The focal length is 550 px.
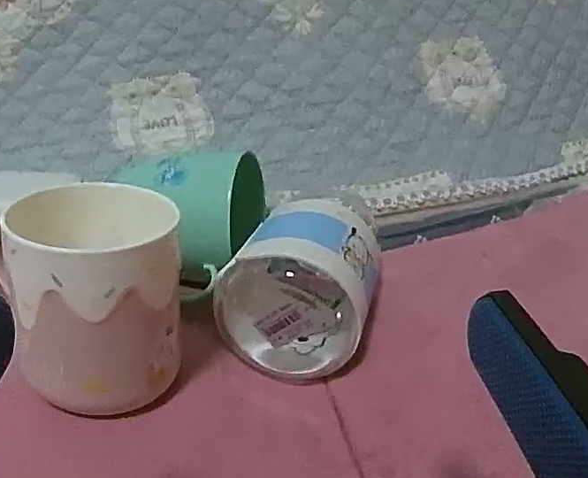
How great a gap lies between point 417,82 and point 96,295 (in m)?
0.384

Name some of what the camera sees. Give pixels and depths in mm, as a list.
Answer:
- pink-glazed mug [94,299]: 206 mm
- teal cup [207,189]: 327 mm
- blue-banded cup [301,304]: 280 mm

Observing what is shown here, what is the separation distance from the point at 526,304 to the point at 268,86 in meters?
0.291

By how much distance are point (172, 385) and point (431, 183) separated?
0.293 m

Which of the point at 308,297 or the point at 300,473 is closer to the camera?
the point at 300,473

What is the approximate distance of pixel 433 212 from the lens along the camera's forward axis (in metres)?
0.452

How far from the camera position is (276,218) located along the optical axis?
1.048 feet

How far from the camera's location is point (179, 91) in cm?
45.9

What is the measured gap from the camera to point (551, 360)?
0.087 m

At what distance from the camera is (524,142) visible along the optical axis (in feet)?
1.638

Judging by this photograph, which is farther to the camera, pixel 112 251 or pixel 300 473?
pixel 300 473

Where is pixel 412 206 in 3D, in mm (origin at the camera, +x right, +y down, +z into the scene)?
(99, -25, 449)

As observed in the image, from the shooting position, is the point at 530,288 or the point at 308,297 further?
the point at 530,288

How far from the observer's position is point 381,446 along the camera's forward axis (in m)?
0.244

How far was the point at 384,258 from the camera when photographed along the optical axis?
400 mm

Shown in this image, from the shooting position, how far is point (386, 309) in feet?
1.117

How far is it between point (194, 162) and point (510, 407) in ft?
0.918

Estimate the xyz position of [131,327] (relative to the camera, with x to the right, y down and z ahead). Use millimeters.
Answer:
(-67, 38, 220)
